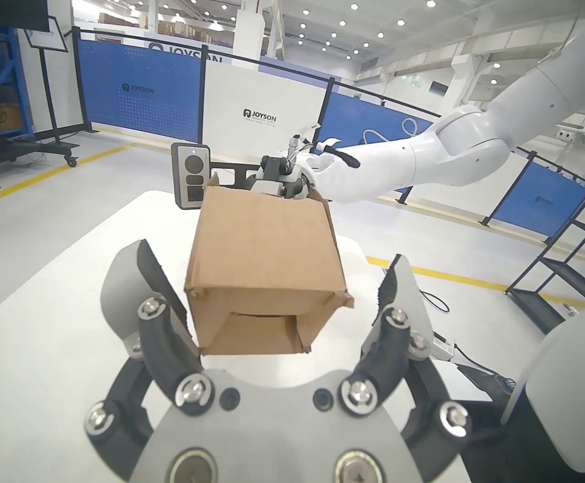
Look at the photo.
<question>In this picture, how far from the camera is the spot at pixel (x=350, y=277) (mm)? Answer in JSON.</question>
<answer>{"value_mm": 485}</answer>
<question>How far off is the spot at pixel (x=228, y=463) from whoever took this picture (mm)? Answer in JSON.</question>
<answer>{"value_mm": 48}</answer>
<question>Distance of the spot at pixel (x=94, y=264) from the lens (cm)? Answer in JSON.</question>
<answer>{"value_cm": 33.6}</answer>
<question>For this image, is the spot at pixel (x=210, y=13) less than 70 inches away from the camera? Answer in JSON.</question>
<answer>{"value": false}</answer>
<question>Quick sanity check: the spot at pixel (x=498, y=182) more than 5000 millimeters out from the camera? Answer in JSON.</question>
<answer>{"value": false}</answer>
